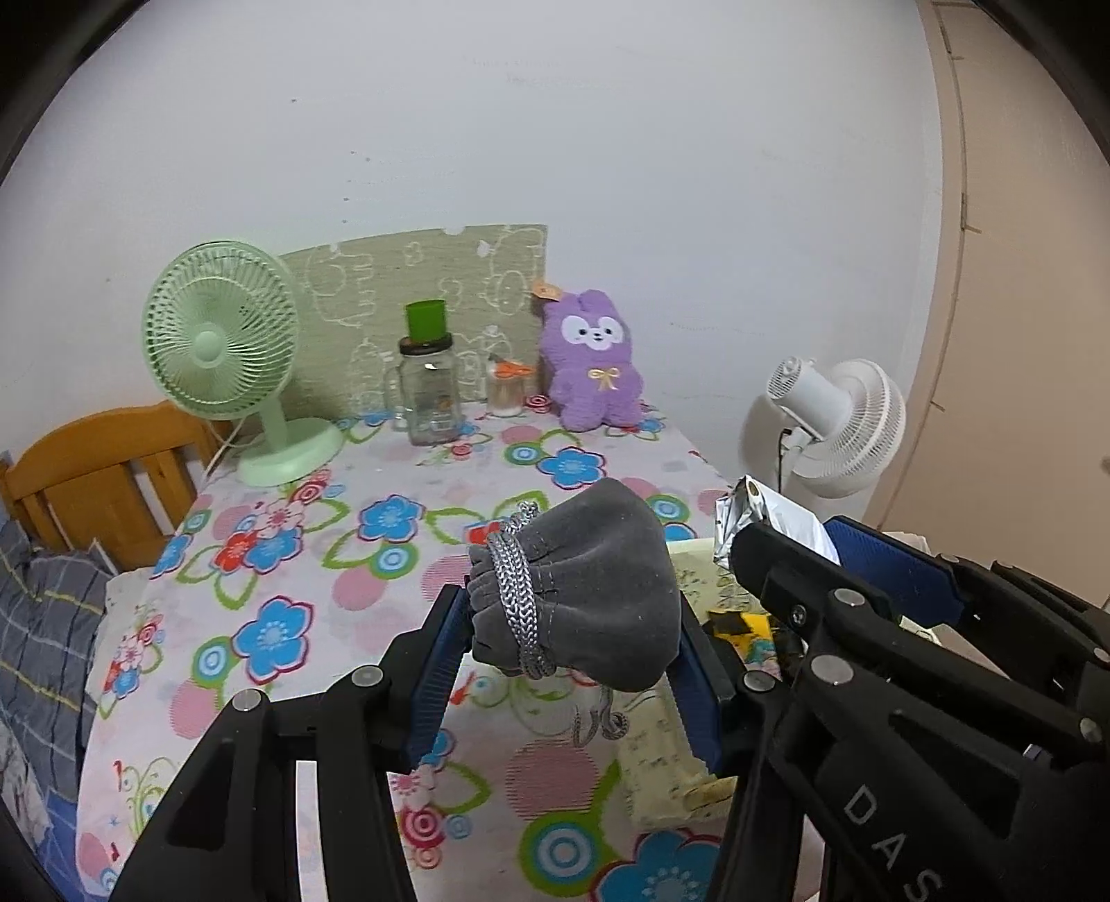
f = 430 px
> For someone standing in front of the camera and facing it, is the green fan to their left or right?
Right.
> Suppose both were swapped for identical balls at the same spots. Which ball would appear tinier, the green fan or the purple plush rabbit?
The purple plush rabbit.
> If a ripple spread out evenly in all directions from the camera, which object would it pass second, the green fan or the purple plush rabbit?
The purple plush rabbit.
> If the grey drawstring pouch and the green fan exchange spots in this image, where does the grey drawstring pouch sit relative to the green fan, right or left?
Left.
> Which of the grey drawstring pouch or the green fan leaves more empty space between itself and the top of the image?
The grey drawstring pouch.
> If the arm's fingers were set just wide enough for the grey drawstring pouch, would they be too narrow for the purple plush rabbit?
Yes.
